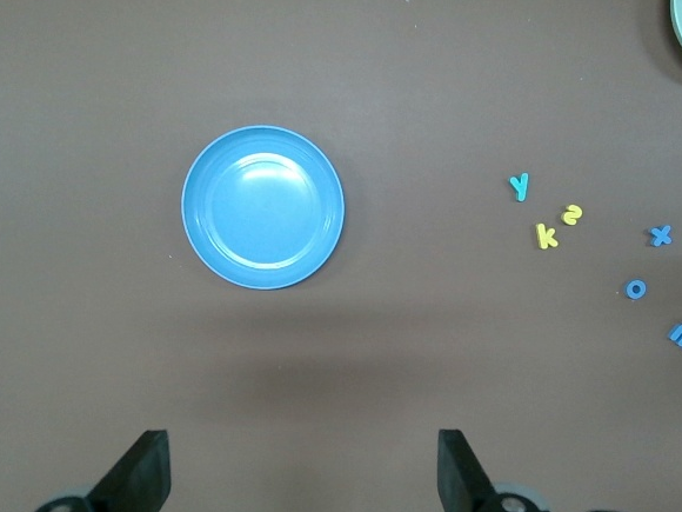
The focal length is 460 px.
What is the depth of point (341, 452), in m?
0.624
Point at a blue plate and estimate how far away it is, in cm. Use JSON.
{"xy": [263, 194], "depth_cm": 56.8}
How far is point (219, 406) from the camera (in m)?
0.614
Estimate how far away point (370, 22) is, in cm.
54.6
